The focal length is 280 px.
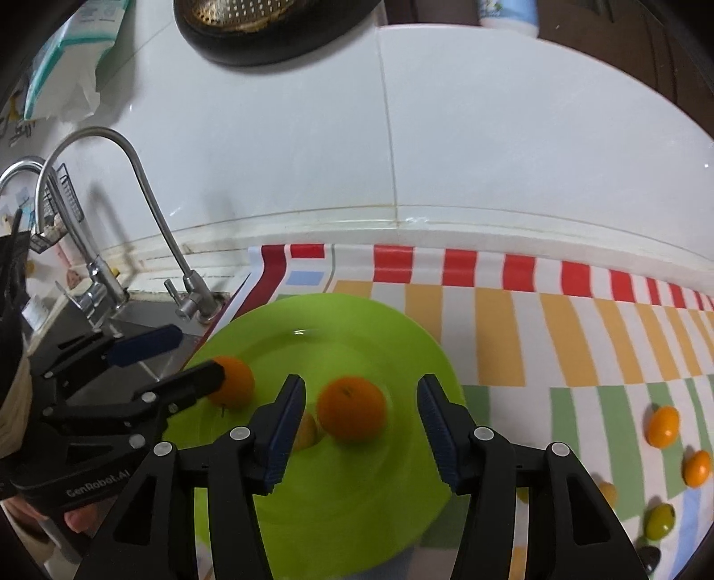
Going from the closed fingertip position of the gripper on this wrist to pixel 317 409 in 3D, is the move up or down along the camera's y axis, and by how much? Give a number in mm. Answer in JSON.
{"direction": "down", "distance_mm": 24}

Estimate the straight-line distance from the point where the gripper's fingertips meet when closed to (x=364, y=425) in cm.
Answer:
3.3

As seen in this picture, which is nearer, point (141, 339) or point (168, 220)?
point (141, 339)

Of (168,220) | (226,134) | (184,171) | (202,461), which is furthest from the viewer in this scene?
(168,220)

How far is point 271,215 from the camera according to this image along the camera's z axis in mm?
301

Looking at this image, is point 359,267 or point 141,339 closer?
point 141,339

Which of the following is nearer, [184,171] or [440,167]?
[440,167]

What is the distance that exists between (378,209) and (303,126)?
116mm

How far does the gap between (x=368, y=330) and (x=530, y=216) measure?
20.4 cm

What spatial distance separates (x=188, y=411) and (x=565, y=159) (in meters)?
0.399

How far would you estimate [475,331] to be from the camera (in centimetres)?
21.6

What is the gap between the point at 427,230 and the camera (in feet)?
0.861

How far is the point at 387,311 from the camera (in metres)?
0.217

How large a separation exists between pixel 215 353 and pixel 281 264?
0.139 m

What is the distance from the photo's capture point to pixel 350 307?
228mm

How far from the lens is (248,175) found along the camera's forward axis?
26.7 cm

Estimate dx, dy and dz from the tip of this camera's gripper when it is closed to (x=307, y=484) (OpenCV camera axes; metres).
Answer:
(-0.034, 0.072, 0.011)

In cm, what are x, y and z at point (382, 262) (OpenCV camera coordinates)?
(2.2, -4.7, 28.3)

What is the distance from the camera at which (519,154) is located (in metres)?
0.195

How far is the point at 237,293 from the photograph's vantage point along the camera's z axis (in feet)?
0.986

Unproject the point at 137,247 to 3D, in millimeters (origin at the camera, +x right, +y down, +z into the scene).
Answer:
(-424, -112, 384)

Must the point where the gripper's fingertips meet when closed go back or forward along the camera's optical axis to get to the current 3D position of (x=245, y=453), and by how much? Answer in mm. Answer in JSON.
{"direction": "back", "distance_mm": 60}

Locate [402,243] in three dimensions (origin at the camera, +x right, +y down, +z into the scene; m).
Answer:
(0.043, -0.065, 0.277)

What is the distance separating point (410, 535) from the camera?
0.334ft

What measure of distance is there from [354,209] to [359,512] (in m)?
0.268

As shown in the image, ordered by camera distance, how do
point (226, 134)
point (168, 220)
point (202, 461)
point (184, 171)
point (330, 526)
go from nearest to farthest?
1. point (202, 461)
2. point (330, 526)
3. point (226, 134)
4. point (184, 171)
5. point (168, 220)

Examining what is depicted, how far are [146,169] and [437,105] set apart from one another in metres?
0.388
